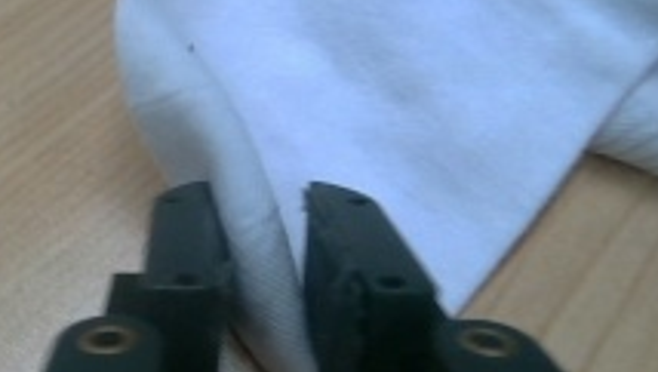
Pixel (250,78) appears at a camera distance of 11.7 centimeters.
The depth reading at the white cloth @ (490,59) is 12.8 centimeters.
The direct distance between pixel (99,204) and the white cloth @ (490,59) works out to 7.4 centimeters.
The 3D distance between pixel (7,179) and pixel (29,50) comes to 3.1 centimeters.
